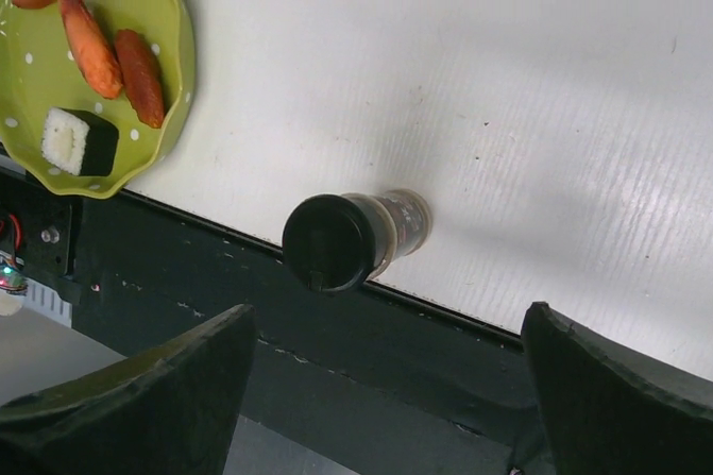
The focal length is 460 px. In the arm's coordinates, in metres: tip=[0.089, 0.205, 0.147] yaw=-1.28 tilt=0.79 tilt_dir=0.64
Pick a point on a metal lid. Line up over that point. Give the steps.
Metal lid: pixel (328, 233)
Where the gripper would land: (466, 258)
Gap right in the picture: about -0.035 m
Gap up in the picture: about 0.023 m
Picture right, in the arm's axes = (cos(yaw), sin(yaw)) = (cos(-1.28), sin(-1.28)) = (0.287, -0.958)
Picture up, in the arm's axes = (-sin(yaw), cos(yaw)) = (0.958, 0.287)
Move = gap right * picture right + gap up * picture up = -0.035 * (0.287, -0.958) + 0.023 * (0.958, 0.287) = (0.012, 0.040) m
Target = tip + move = (0.089, 0.205) + (0.012, 0.040) = (0.101, 0.245) m
Distance to move = sqrt(0.012^2 + 0.040^2) = 0.042 m
Already lined up (within 0.02 m)? 0.042 >= 0.02, so no
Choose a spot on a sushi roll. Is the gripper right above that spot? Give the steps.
Sushi roll: pixel (79, 133)
Where the gripper would land: (466, 258)
Gap right in the picture: about -0.260 m
Gap up in the picture: about 0.080 m
Picture right, in the arm's axes = (cos(yaw), sin(yaw)) = (cos(-1.28), sin(-1.28)) = (0.287, -0.958)
Picture up, in the arm's axes = (-sin(yaw), cos(yaw)) = (0.958, 0.287)
Move = gap right * picture right + gap up * picture up = -0.260 * (0.287, -0.958) + 0.080 * (0.958, 0.287) = (0.002, 0.272) m
Target = tip + move = (0.089, 0.205) + (0.002, 0.272) = (0.091, 0.477) m
Distance to move = sqrt(0.002^2 + 0.272^2) = 0.272 m
Lined up (within 0.02 m)? 0.272 >= 0.02, so no
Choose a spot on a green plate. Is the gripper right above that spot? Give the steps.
Green plate: pixel (31, 82)
Where the gripper would land: (466, 258)
Gap right in the picture: about -0.337 m
Gap up in the picture: about 0.124 m
Picture right, in the arm's axes = (cos(yaw), sin(yaw)) = (cos(-1.28), sin(-1.28)) = (0.287, -0.958)
Picture up, in the arm's axes = (-sin(yaw), cos(yaw)) = (0.958, 0.287)
Move = gap right * picture right + gap up * picture up = -0.337 * (0.287, -0.958) + 0.124 * (0.958, 0.287) = (0.022, 0.358) m
Target = tip + move = (0.089, 0.205) + (0.022, 0.358) = (0.111, 0.563) m
Distance to move = sqrt(0.022^2 + 0.358^2) = 0.359 m
Lined up (within 0.02 m)? 0.359 >= 0.02, so no
